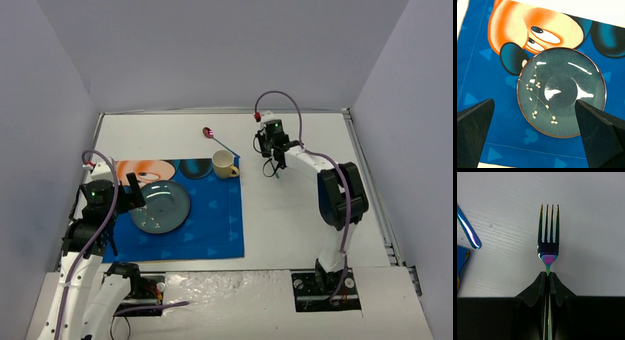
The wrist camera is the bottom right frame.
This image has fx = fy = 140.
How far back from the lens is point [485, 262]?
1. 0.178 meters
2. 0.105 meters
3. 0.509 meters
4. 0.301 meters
1
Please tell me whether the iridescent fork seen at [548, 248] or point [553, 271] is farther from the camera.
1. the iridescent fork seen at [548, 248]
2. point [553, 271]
2
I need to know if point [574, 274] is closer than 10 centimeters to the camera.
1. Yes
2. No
2
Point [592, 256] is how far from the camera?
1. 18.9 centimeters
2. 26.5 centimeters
1
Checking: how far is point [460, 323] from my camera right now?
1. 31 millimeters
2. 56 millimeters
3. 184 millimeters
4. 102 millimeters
1
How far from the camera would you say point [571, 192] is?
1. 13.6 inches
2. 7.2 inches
2
